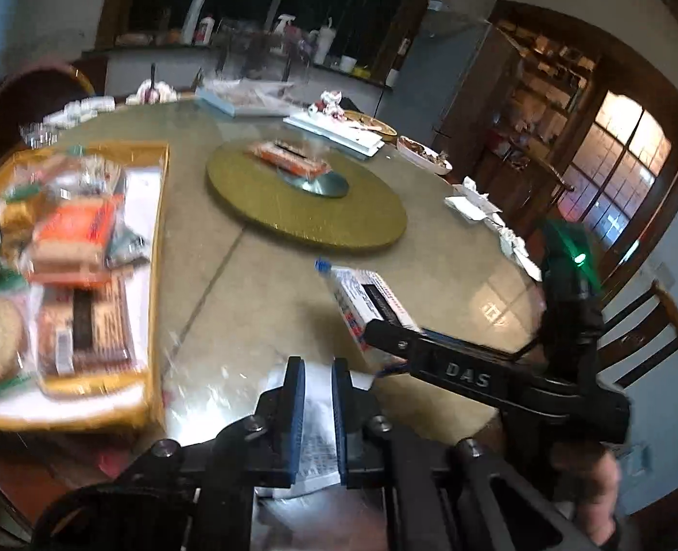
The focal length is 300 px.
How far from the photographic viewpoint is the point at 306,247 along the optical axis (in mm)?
362

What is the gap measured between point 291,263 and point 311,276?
28mm

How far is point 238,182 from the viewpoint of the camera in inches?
14.77

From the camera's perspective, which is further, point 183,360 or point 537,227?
point 537,227

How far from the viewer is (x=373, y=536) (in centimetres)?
15.6

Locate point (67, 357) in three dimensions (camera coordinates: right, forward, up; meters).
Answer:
(-0.156, 0.114, -0.046)

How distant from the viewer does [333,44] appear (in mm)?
1447

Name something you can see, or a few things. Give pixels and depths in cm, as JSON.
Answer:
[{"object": "barcode", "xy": [64, 350], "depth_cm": 11.5}, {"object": "white printed sachet", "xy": [319, 437], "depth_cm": 20.0}]

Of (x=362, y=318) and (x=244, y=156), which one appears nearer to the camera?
(x=362, y=318)

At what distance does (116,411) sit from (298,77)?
72.52 inches

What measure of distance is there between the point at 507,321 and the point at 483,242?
0.231 meters

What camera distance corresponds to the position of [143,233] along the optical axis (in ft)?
0.764

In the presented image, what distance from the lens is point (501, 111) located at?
1.703 m

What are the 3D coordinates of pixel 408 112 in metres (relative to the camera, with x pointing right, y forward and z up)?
(0.463, 1.704, 1.063)

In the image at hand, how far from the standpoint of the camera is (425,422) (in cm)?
24.7

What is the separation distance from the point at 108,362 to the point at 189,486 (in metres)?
0.118

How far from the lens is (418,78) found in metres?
1.583

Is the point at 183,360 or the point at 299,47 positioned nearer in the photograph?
the point at 183,360
